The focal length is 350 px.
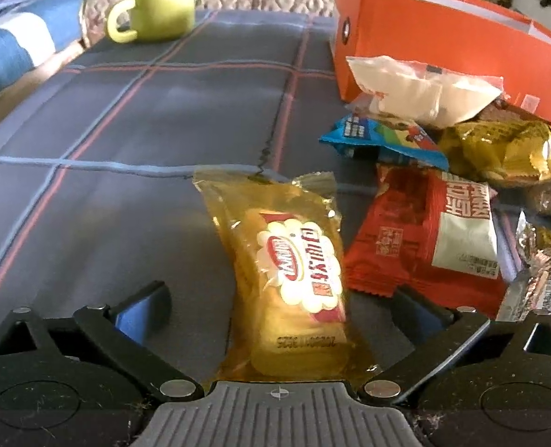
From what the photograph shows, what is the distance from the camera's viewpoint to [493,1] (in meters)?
0.98

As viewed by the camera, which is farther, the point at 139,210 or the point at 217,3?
the point at 217,3

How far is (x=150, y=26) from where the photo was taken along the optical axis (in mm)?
368

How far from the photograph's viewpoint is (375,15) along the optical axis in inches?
8.82

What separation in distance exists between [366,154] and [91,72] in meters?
0.32

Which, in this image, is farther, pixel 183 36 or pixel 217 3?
pixel 217 3

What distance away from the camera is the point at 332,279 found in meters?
0.13

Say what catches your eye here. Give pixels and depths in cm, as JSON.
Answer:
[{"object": "white packet", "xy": [421, 92], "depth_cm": 19.1}, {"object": "green mug", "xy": [158, 8], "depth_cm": 35.1}, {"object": "orange box", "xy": [463, 41], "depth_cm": 22.6}, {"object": "plaid-covered table", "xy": [100, 138], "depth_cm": 24.2}, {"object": "blue packet", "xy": [384, 138], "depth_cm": 18.9}, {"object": "yellow crinkled bag", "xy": [514, 152], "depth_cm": 17.5}]

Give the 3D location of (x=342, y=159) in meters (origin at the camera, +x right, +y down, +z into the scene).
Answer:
(0.045, -0.044, 0.232)

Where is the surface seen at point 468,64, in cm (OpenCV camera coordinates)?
(16.4, -13.4, 24.1)

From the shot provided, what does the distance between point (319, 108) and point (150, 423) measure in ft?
0.88

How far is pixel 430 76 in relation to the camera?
0.19 metres

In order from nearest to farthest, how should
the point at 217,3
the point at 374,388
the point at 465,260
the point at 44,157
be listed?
the point at 374,388 → the point at 465,260 → the point at 44,157 → the point at 217,3

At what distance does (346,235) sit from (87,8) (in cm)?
100.9

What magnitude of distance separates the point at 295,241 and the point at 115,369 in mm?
81

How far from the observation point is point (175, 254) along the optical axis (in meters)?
0.18

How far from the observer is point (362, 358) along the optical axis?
0.12 metres

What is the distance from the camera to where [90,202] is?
19.7cm
